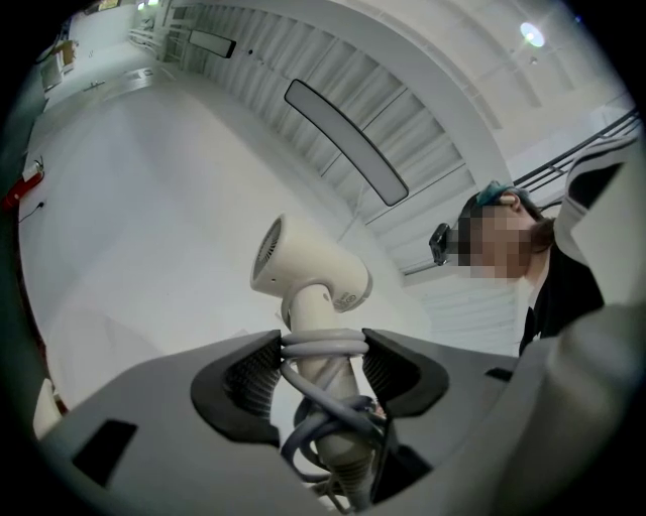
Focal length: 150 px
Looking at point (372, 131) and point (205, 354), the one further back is point (372, 131).
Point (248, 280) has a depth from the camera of 820 millimeters.
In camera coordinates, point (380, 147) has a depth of 1185 millimeters.
